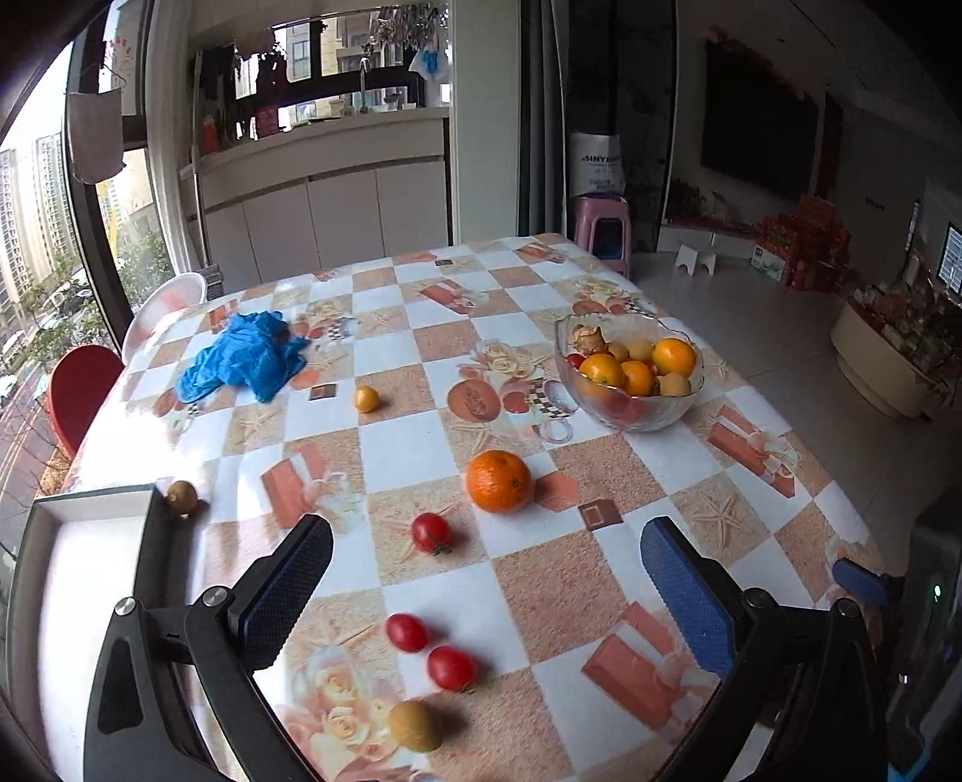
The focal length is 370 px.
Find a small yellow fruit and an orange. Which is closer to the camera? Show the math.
Small yellow fruit: pixel (365, 397), depth: about 28.1 cm
Orange: pixel (499, 484), depth: about 20.3 cm
Compare the depths: 20.3 < 28.1
Answer: orange
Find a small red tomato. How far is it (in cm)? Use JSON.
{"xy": [406, 631], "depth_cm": 15.2}
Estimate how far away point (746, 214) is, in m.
2.15
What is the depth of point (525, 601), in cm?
18.0
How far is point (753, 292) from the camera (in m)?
1.91
